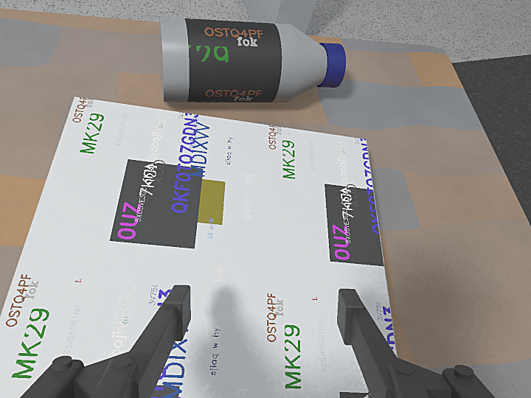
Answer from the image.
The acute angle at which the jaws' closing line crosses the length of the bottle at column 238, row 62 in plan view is 12 deg.
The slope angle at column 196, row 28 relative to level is 1 deg.
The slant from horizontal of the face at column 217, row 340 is 0 deg.
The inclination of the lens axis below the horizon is 57 deg.
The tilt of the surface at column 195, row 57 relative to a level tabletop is 43 deg.
